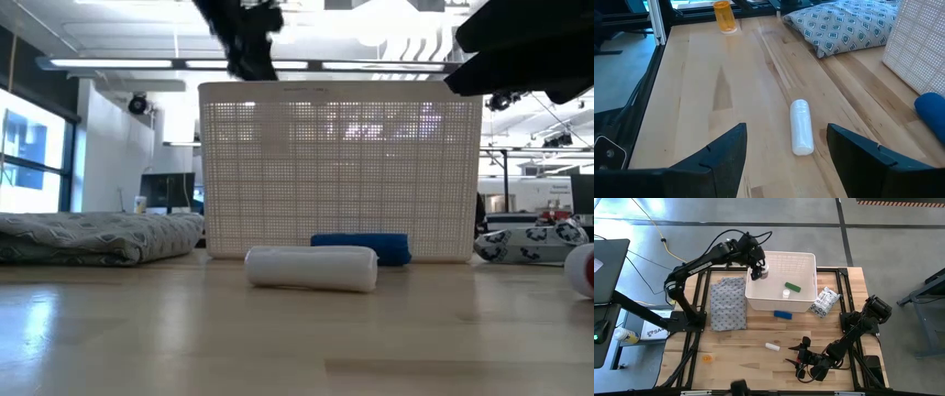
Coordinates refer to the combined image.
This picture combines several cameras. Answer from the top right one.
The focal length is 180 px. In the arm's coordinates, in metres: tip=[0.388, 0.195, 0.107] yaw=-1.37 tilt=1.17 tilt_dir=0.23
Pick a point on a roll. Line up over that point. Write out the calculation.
Roll: at (801, 126)
Where the gripper would land: (788, 195)
Error right in the picture ≈ 0.022 m
Error up in the picture ≈ 0.074 m
Picture right, in the arm's axes = (cos(yaw), sin(yaw)) = (cos(-1.37), sin(-1.37)) = (0.199, -0.980)
Picture up, in the arm's axes = (-sin(yaw), cos(yaw)) = (0.980, 0.199)
Move = error right × picture right + error up × picture up = 0.022 × (0.199, -0.980) + 0.074 × (0.980, 0.199) = (0.077, -0.007) m
Goal = tip + move = (0.388, 0.195) + (0.077, -0.007) = (0.465, 0.188) m
Length of the move = √(0.077² + (-0.007)²) = 0.077 m
Lined up before the move (within 0.02 m)? 0.077 ≥ 0.02, so no
